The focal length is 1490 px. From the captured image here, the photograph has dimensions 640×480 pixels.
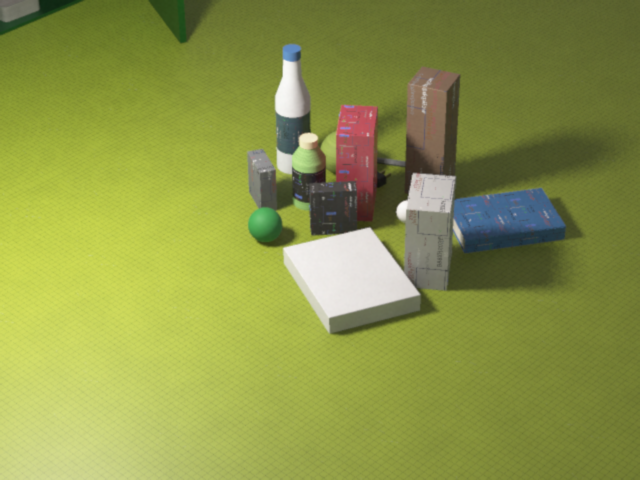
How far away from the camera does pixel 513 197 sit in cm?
249.1

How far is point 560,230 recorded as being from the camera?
2.423 m

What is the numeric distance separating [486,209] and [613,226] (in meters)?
0.213

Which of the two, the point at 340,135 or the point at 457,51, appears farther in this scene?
the point at 457,51

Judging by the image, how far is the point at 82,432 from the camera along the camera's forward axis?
2.066 m

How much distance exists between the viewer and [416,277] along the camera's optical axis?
2.318 metres

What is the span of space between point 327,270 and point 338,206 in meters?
0.145

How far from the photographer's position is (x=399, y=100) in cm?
281.0

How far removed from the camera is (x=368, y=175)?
2.428 metres

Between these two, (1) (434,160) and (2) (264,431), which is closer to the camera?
(2) (264,431)

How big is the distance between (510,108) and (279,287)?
27.25 inches

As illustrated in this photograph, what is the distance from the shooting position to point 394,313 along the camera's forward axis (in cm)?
226.7

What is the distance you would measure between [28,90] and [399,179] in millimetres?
768

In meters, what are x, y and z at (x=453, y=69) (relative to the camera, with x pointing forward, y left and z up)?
(2.907, -0.261, 0.333)

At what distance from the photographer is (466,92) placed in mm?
2833

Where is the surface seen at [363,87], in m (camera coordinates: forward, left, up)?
(2.851, -0.083, 0.292)

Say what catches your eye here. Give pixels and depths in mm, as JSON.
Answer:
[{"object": "box", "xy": [333, 207], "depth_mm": 2420}]

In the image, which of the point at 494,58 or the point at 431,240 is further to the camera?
the point at 494,58
